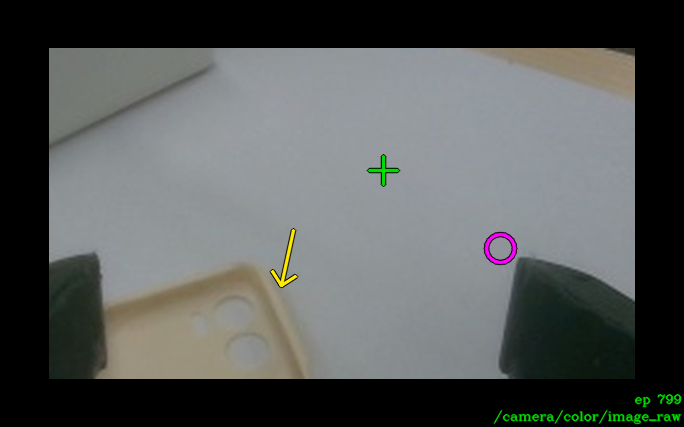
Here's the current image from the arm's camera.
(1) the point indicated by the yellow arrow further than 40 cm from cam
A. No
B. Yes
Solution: A
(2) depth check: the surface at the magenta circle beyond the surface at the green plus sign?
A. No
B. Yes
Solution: A
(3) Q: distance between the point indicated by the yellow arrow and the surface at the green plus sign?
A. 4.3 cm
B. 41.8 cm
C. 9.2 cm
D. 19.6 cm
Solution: C
